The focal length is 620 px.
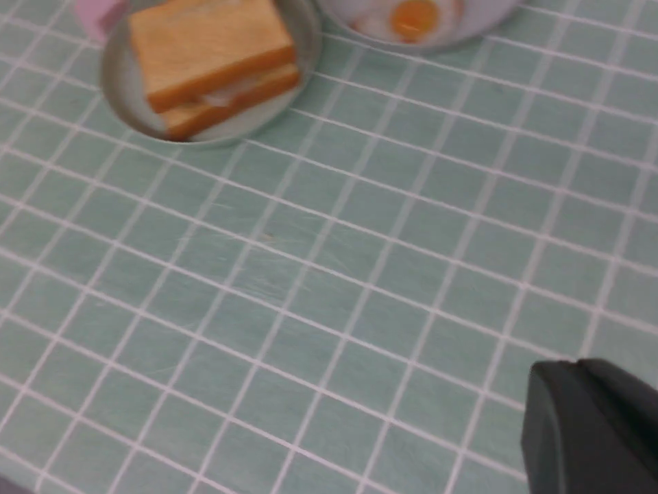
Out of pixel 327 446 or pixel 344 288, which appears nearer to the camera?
pixel 327 446

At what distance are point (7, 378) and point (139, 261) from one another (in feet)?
0.398

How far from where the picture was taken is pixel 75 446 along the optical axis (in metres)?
0.410

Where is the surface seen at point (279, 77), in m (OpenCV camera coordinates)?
(-0.039, -0.135, 0.499)

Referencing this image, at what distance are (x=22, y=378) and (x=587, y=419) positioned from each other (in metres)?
0.433

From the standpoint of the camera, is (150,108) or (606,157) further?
(150,108)

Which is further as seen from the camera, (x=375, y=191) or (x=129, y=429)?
(x=375, y=191)

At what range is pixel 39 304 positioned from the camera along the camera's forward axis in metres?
0.461

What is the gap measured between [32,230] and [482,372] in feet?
1.172

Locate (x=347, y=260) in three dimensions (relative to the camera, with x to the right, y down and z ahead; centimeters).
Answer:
(1.4, 1.0, 44.6)

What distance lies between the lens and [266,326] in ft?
1.412

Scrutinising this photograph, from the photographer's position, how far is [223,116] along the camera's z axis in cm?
50.7

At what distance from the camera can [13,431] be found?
1.377 feet

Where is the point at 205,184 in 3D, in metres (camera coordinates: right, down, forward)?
(-0.098, -0.049, 0.490)

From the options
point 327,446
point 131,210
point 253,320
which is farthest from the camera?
point 131,210

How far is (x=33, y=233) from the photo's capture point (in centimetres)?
49.0

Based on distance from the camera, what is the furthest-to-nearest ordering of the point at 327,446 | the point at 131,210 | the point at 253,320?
the point at 131,210
the point at 253,320
the point at 327,446

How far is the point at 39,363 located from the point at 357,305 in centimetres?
22.9

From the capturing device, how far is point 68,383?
1.412 ft

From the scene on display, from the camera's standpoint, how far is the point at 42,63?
1.870 feet

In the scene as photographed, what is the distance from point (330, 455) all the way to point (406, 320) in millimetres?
101

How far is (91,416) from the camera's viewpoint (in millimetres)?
418

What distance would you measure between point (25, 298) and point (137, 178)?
0.124 m
